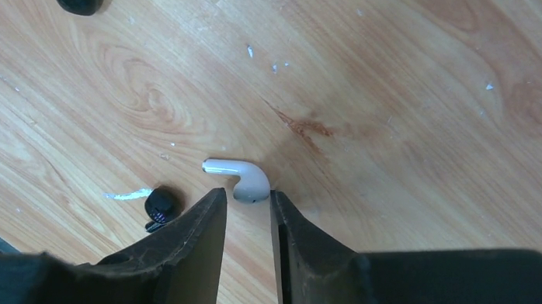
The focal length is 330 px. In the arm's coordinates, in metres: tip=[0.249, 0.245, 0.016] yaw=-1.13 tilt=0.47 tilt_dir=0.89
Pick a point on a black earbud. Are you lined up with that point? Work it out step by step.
Black earbud: at (84, 1)
Spot straight below the gripper: (251, 193)
Offset right in the image: about -0.060 m
Offset up in the image: about 0.080 m
Image right, in the arm's axes = (cos(yaw), sin(yaw)) = (cos(-1.13), sin(-1.13)) = (0.427, -0.904)
Image up, in the arm's axes = (-sin(yaw), cos(yaw)) = (0.904, 0.427)
Move = offset right * image right + offset up * image up = -0.060 * (0.427, -0.904) + 0.080 * (0.904, 0.427) = (0.047, 0.088) m
New position = tip + move = (0.249, 0.245) + (0.047, 0.088) = (0.296, 0.333) m
Length of the move = sqrt(0.047^2 + 0.088^2) = 0.100 m
Lined up (within 0.02 m)? 0.100 >= 0.02, so no
